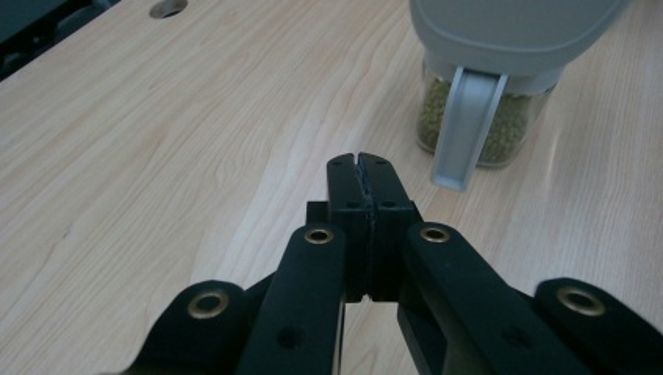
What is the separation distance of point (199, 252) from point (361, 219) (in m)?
0.17

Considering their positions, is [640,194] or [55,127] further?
[55,127]

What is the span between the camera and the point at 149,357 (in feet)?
0.16

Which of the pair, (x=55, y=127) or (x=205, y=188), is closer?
(x=205, y=188)

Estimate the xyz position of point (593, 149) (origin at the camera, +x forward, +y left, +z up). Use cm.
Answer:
(23.3, -18.1, 2.7)

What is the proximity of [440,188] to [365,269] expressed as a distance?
0.15m

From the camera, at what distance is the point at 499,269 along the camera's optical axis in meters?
0.20

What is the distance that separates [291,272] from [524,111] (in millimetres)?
186

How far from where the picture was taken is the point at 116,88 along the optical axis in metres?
0.34

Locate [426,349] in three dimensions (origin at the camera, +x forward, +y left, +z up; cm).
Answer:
(7.1, -2.0, -3.4)

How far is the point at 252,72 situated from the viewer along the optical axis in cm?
32.9

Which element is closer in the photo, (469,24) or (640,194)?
(469,24)

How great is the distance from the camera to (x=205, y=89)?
323 millimetres

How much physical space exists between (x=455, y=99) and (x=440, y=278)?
4.66 inches

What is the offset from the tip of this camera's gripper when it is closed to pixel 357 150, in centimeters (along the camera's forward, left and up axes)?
(14.5, -0.9, 3.0)

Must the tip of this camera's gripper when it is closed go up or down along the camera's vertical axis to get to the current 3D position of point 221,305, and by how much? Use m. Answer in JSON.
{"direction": "down", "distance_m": 0.019}

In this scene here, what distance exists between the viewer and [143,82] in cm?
34.4

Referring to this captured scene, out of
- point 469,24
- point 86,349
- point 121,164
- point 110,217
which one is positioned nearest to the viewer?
point 469,24

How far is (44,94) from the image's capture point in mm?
354

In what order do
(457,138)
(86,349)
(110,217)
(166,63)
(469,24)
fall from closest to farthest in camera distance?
(469,24) < (457,138) < (86,349) < (110,217) < (166,63)

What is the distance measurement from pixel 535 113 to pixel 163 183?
0.26 metres

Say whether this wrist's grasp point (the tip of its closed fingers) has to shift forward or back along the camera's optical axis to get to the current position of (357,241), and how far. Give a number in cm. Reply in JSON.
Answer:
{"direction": "back", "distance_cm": 2.5}

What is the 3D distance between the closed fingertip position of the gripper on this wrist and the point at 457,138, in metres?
0.09

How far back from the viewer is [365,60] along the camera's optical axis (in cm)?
31.8

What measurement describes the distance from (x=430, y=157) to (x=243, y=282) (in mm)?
153

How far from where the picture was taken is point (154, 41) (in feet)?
1.27

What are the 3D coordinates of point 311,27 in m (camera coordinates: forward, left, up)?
(0.361, 0.021, 0.172)
